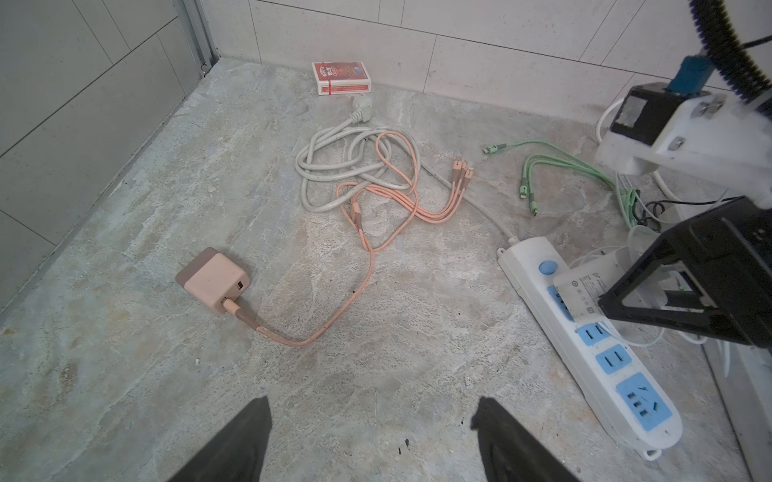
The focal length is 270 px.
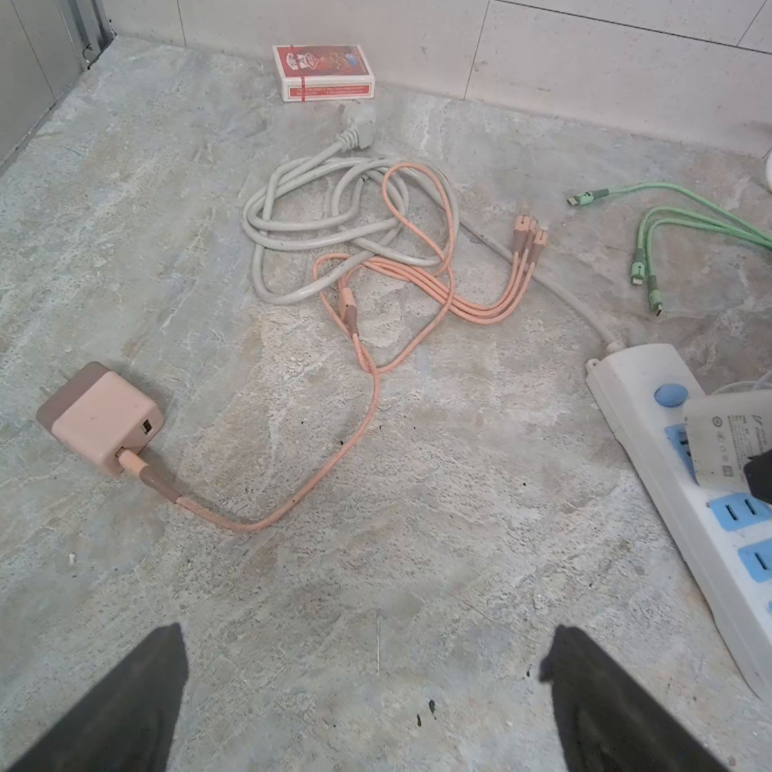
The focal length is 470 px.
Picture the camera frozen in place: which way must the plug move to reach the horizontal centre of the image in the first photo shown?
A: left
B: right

B

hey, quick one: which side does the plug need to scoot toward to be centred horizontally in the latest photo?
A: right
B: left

B

